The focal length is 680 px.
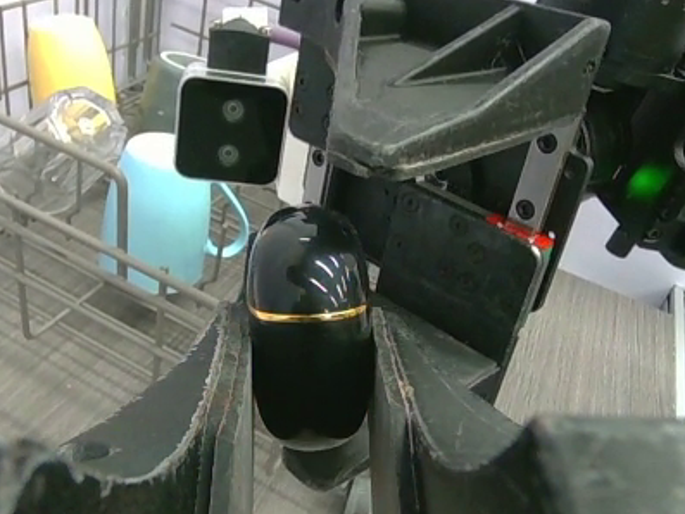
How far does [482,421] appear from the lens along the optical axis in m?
0.085

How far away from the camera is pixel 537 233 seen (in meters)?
0.193

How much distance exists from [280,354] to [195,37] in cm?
80.2

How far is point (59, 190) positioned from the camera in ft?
1.792

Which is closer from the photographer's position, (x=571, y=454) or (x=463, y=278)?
(x=571, y=454)

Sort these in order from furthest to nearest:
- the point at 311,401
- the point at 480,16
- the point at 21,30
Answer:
the point at 21,30, the point at 480,16, the point at 311,401

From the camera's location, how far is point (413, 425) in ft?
0.276

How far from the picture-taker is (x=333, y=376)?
12.1 cm

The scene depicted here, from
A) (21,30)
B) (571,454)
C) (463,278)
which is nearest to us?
(571,454)

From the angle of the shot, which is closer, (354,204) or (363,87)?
(363,87)

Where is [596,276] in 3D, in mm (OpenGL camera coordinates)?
(301, -23, -809)

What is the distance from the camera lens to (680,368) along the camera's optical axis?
0.660m

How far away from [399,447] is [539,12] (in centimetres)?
12.7

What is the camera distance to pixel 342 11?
17.4cm

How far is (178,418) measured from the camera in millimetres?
85

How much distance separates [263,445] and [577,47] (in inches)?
15.31

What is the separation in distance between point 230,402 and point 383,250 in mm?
135

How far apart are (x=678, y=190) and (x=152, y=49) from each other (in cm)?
74.6

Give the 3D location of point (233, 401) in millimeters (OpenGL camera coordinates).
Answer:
(-15, -20, -95)

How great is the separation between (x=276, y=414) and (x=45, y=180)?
1.566 feet

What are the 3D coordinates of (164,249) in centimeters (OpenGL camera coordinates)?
(-13.1, 0.6, -49.7)

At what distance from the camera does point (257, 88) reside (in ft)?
0.836
